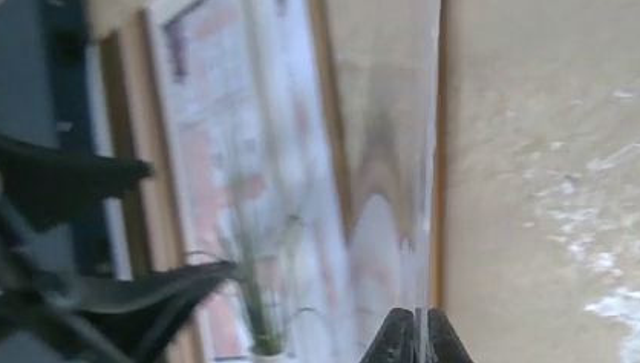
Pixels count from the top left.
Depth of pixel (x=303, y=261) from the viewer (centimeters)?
Roughly 43.7 centimeters.
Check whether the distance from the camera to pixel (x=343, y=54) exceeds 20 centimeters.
Yep.
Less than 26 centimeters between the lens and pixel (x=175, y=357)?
Nope.
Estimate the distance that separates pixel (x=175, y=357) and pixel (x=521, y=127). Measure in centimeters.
Roughly 36.9 centimeters.
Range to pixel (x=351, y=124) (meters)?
Roughly 0.406 meters.
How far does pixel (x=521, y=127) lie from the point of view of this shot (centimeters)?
Roughly 31.8 centimeters.
